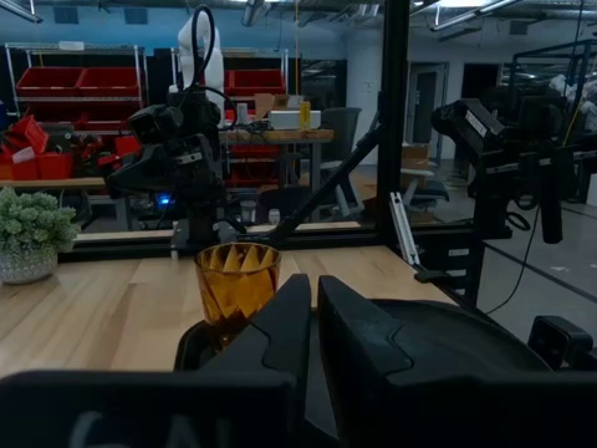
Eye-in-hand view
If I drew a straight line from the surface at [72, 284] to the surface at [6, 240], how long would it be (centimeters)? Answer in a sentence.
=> The segment joining the surface at [72, 284] and the surface at [6, 240] has a length of 11.1 cm.
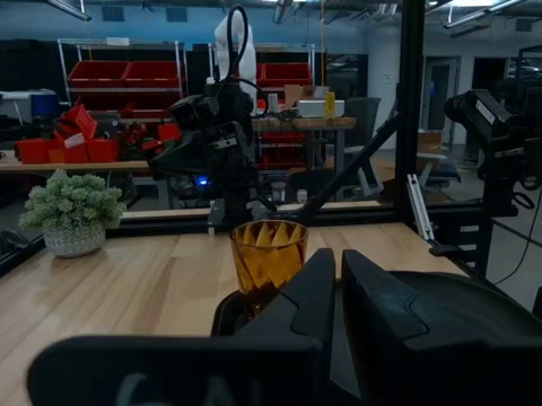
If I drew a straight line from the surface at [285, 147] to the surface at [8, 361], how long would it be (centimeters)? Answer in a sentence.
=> The segment joining the surface at [285, 147] and the surface at [8, 361] has a length of 261.5 cm.
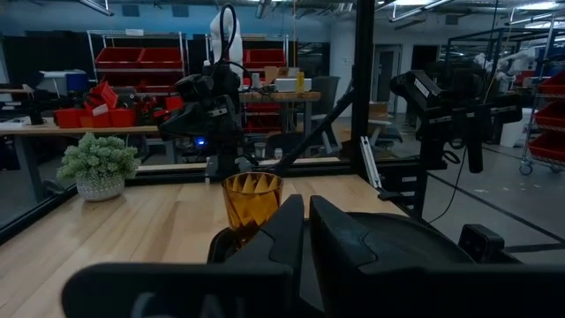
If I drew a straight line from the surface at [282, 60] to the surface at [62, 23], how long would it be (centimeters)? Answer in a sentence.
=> The segment joining the surface at [282, 60] and the surface at [62, 23] has a length of 346.0 cm.
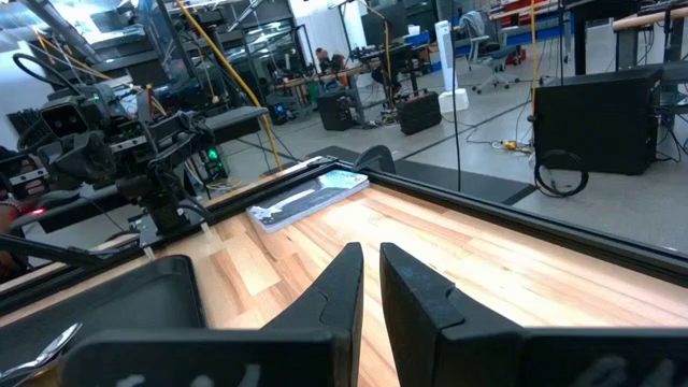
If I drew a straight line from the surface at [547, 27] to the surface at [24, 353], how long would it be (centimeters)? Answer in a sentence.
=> The segment joining the surface at [547, 27] and the surface at [24, 353] has a length of 598.1 cm.
